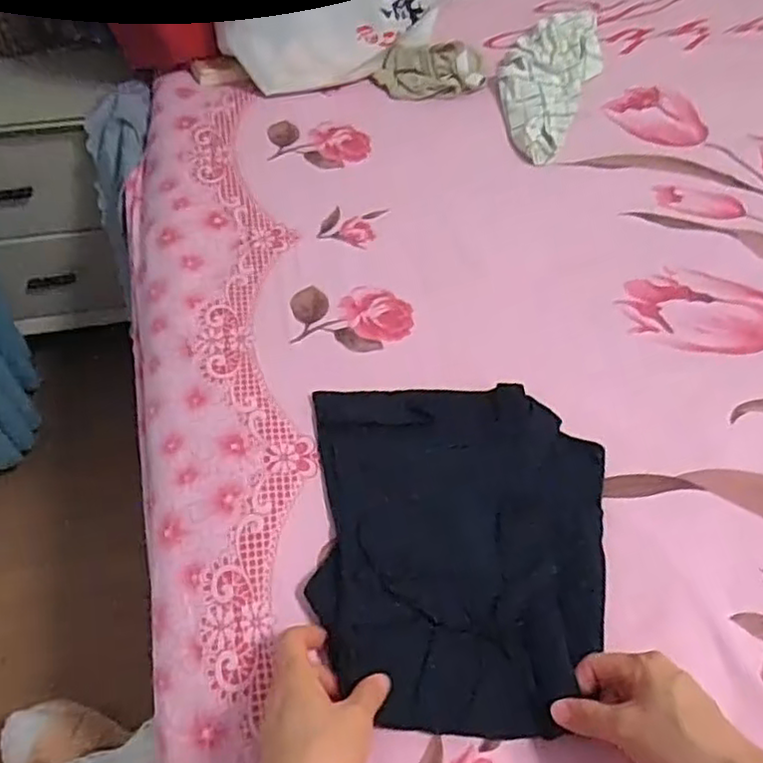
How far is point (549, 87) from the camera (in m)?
0.918
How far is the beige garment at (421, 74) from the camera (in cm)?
91.9
